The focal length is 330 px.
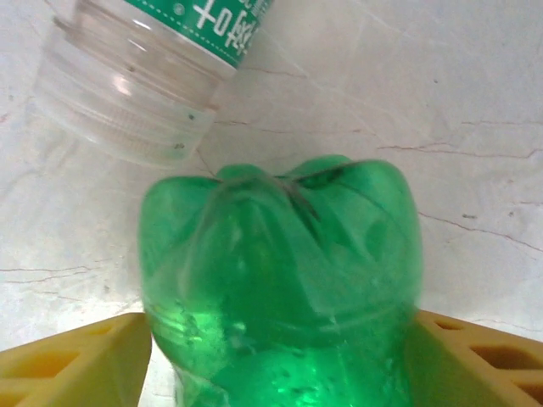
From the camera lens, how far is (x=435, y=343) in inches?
2.87

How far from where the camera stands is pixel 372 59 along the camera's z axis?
0.336 ft

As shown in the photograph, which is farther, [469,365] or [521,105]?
[521,105]

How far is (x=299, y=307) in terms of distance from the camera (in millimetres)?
75

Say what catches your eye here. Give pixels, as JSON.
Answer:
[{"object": "green label", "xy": [202, 24]}]

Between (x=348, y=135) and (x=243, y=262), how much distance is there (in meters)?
0.056

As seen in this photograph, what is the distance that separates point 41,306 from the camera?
0.380ft

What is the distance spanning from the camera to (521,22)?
101 millimetres

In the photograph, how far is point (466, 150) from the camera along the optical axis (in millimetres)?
107

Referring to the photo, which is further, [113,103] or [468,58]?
[468,58]

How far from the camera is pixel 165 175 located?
108 millimetres

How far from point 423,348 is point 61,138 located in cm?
12.1

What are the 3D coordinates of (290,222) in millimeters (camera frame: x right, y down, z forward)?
(5, 4, 76)

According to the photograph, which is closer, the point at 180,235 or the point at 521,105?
the point at 180,235

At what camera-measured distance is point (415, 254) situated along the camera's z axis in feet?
0.358

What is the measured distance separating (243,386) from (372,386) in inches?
1.24

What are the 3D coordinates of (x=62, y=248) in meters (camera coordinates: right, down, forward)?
(-0.070, 0.015, 0.112)
